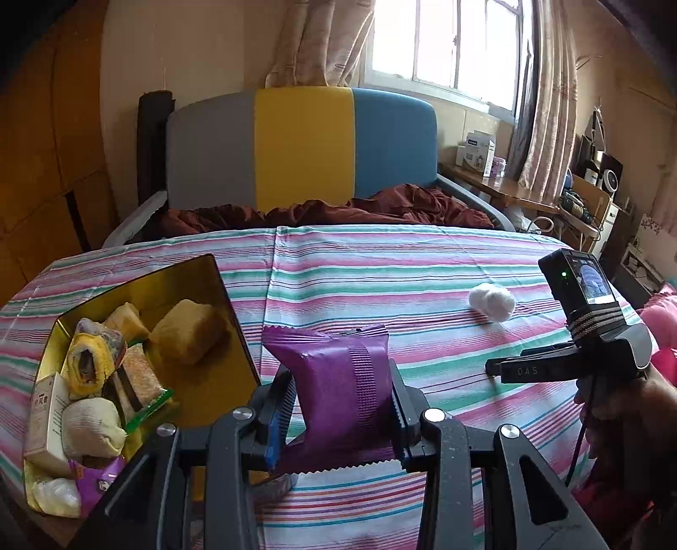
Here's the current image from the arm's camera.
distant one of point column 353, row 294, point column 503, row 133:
Point column 503, row 133
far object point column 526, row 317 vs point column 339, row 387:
Point column 526, row 317
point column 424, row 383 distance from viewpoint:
23.5 cm
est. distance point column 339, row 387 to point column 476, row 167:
144.7 cm
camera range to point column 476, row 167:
110.8 cm
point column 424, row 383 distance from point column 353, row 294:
14.9 cm
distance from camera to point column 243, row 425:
7.0 cm
